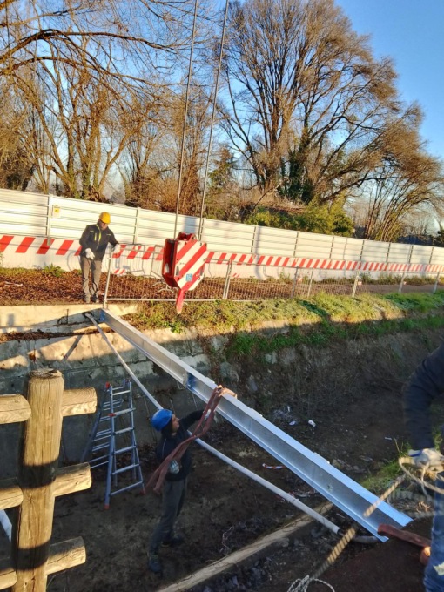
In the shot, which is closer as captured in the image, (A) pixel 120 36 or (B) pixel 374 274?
(A) pixel 120 36

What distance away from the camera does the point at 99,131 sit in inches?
401

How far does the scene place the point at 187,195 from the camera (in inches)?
643

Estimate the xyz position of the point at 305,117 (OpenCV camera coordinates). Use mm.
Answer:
(5309, -11369, 24531)

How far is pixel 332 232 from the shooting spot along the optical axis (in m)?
20.1

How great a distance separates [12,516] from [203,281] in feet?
27.6

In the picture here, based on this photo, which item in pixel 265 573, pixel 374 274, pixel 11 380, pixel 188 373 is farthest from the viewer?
pixel 374 274

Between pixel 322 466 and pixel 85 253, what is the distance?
5.67 metres

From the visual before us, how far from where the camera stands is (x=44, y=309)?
6043mm

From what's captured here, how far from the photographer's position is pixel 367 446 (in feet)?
22.1

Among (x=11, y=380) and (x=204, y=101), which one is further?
(x=204, y=101)

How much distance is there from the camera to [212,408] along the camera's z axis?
322 cm

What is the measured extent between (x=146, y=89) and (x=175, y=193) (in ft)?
25.2

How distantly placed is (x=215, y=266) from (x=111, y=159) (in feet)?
17.3

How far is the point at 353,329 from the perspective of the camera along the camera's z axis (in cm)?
987

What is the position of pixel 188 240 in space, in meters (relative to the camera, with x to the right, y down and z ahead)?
(-0.47, -0.78, 5.41)

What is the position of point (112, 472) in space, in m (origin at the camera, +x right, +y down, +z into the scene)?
(-1.37, 2.22, 4.83)

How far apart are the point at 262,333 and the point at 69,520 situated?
4.89m

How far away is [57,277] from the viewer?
887 centimetres

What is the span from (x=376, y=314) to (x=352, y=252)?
25.0 ft

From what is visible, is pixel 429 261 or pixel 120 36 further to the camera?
pixel 429 261

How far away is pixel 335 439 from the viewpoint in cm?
684

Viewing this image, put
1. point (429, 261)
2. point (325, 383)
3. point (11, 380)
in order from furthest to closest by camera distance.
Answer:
point (429, 261), point (325, 383), point (11, 380)
